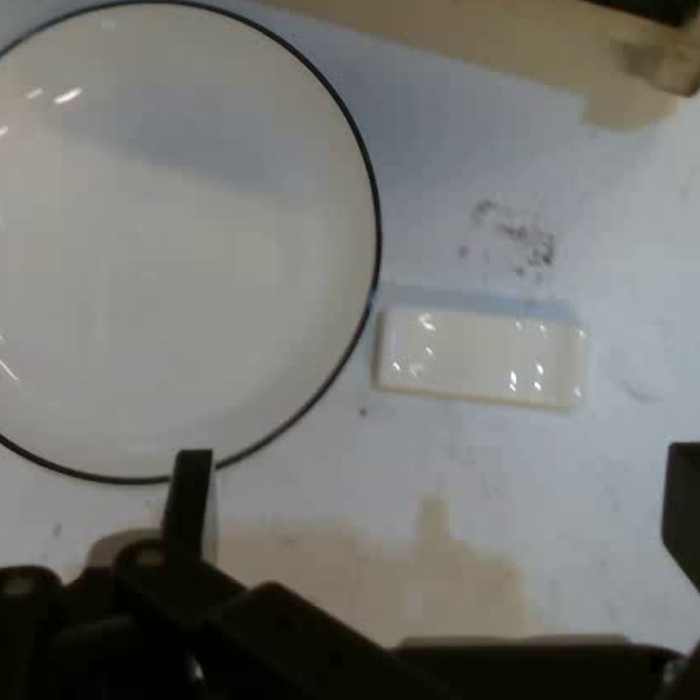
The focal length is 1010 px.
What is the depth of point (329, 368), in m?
0.36
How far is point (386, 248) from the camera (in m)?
0.39
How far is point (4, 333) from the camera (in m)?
0.39
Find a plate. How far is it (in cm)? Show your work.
Position in the image: (139, 241)
Edge pixels: (142, 0), (142, 481)
Size in the image = 481 - 0 = 481 px
Actual size ≈ 18.1 cm
Distance = focal length × actual size / size in the image = 1010 × 18.1 / 481 = 38.0 cm
